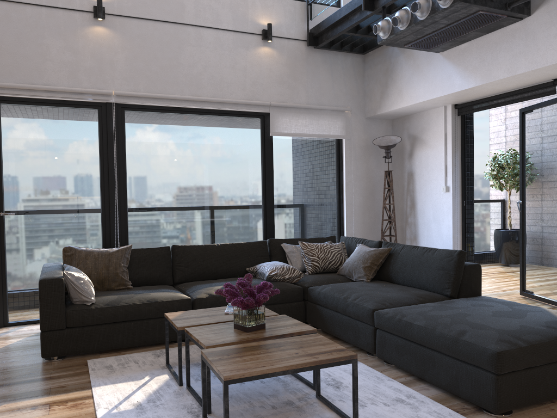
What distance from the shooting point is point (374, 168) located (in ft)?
19.2

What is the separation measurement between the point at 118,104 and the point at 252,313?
292cm

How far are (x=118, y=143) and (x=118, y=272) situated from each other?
137 centimetres

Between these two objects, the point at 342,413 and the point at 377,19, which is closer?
the point at 342,413

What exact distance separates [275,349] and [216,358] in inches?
11.7

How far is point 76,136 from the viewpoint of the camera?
14.9 ft

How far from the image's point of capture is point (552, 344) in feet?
8.06

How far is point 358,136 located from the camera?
18.8 ft

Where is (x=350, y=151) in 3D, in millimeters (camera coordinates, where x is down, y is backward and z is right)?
(-766, -5702, 852)

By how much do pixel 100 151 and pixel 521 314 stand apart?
3.80 m

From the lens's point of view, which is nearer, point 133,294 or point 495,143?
point 133,294

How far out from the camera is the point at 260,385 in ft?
9.25

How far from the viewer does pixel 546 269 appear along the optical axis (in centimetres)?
493

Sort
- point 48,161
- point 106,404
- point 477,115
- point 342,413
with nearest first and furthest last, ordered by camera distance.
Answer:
point 342,413 → point 106,404 → point 48,161 → point 477,115

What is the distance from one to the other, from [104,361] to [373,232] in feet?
11.7

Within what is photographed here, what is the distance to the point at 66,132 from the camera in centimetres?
451

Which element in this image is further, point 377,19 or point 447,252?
point 377,19

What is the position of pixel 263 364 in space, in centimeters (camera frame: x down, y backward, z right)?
(66, -214, -7)

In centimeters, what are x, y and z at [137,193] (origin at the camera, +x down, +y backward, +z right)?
(-23, -479, -140)

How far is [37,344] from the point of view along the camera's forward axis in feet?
12.3

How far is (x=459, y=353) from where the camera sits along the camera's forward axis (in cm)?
252

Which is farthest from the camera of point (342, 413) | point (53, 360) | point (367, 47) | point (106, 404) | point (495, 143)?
point (495, 143)

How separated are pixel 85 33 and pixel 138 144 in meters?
1.11
